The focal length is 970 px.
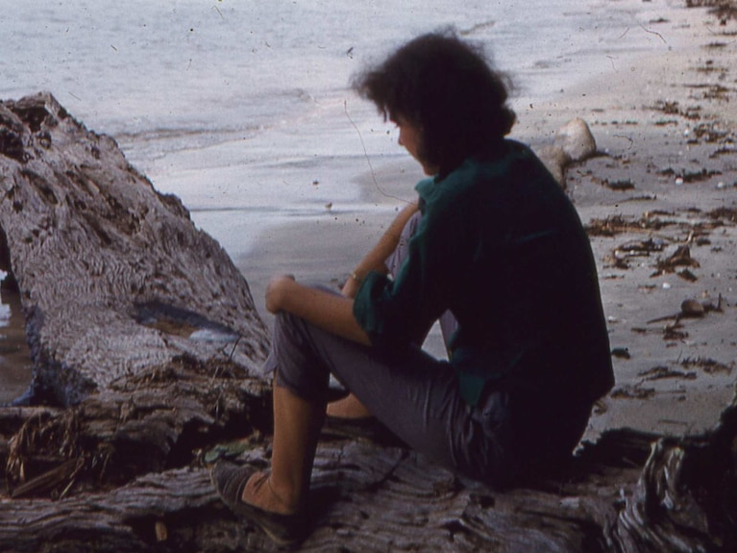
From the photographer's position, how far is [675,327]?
182 inches

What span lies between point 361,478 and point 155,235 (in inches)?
94.7

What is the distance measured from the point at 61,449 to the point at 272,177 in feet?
20.8

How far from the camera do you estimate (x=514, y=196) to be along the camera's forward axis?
7.01 ft

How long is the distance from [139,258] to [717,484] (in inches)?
118

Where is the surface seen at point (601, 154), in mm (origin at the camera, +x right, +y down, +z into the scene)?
(2019, -1055, 8425)

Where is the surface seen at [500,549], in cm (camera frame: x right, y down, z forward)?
(29, 61, 217)

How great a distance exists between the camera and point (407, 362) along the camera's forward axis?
2358 millimetres

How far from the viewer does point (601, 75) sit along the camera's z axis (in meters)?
14.2

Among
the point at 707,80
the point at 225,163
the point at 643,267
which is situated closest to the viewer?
the point at 643,267

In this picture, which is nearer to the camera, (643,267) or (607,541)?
(607,541)

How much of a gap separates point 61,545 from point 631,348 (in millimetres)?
2767

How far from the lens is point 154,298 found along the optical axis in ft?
13.4

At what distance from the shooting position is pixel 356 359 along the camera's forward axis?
235 cm

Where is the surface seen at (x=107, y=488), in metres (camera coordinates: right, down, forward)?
(-0.75, 0.61, 2.81)

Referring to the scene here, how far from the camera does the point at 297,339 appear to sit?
2.37 metres

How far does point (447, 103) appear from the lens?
219 cm

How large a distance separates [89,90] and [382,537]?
14.2 metres

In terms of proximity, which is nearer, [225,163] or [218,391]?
[218,391]

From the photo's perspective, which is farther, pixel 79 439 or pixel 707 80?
pixel 707 80

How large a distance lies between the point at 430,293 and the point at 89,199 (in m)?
3.17

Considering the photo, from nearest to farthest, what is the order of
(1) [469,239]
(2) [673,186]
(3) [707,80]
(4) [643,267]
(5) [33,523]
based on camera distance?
1. (1) [469,239]
2. (5) [33,523]
3. (4) [643,267]
4. (2) [673,186]
5. (3) [707,80]

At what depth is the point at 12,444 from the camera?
9.68 ft
